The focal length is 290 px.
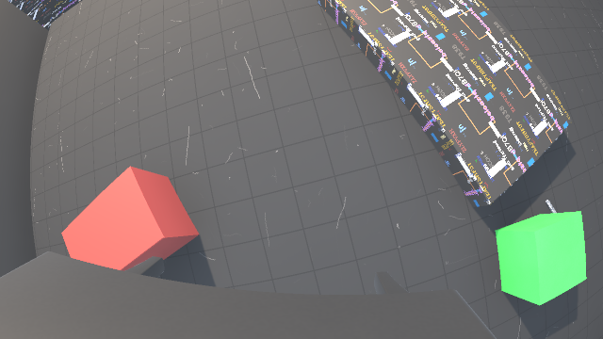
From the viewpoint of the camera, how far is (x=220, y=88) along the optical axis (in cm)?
21.0

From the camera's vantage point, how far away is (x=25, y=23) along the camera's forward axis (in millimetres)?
235

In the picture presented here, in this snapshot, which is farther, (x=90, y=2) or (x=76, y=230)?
(x=90, y=2)

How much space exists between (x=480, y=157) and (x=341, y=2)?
5.65 inches

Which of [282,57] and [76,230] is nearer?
[76,230]

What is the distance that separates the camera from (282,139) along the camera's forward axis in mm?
198

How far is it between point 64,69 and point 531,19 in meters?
0.509

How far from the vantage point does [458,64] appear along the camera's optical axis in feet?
0.551

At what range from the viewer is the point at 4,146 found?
205 millimetres

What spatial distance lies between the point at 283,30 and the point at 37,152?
296 millimetres

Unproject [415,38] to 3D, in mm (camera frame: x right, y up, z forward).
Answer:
(78, 90, 174)

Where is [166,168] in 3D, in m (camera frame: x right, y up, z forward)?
(-0.103, 0.001, 0.204)

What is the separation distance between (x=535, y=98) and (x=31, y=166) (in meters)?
0.484

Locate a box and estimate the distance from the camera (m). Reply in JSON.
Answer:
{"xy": [460, 85], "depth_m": 0.166}

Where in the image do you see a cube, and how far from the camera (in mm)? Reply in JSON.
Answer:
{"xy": [542, 256], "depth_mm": 122}

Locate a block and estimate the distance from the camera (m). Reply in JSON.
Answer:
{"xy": [130, 222], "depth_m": 0.150}

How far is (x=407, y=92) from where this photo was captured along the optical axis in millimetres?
178

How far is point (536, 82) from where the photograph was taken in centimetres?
16.0

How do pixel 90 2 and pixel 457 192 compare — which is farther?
pixel 90 2

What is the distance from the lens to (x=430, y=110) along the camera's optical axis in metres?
0.165
